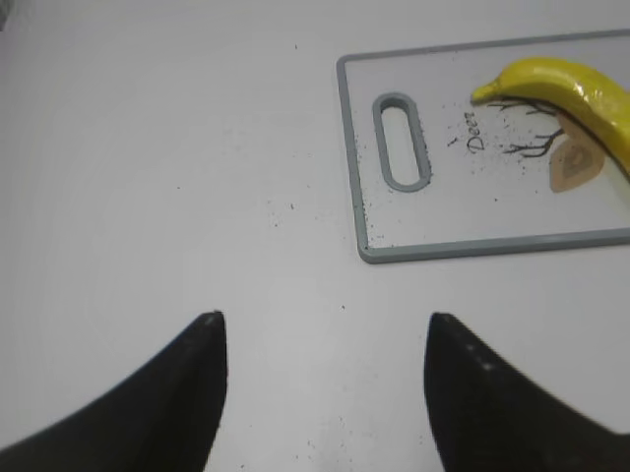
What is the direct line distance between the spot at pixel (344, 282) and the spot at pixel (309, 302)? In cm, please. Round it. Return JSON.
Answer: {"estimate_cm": 3}
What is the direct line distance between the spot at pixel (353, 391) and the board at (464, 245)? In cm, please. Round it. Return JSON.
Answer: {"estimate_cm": 14}
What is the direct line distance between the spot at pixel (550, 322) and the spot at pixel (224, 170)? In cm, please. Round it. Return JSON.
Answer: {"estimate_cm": 28}
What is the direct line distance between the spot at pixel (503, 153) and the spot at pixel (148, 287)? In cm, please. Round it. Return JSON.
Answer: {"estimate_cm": 31}
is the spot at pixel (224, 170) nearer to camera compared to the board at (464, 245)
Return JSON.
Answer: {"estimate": false}
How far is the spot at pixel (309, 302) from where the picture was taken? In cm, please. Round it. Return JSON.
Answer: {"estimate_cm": 36}
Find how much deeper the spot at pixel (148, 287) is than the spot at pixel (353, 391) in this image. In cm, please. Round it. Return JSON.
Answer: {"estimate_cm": 5}
